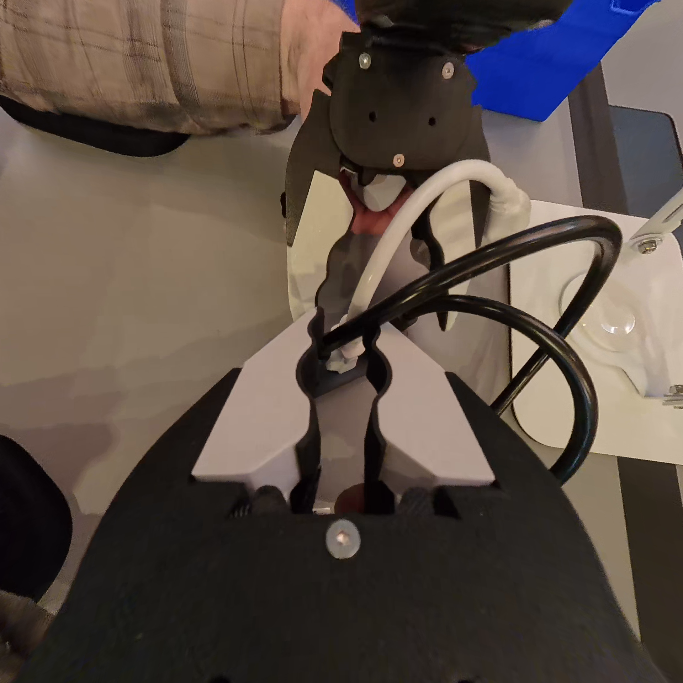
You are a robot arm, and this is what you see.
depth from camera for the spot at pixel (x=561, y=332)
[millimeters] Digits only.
149

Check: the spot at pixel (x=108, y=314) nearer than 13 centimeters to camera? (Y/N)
N

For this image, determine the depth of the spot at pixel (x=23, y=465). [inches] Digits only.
7.6

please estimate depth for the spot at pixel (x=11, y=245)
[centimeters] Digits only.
23.9

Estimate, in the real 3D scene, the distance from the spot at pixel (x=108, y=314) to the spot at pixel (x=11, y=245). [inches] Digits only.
4.2

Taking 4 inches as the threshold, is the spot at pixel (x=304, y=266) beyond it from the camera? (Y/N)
Y

